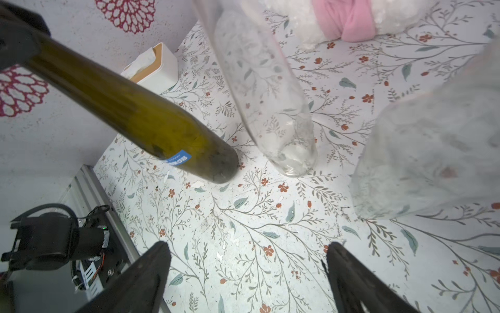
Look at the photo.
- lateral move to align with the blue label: Left 84 mm
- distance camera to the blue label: 223 mm
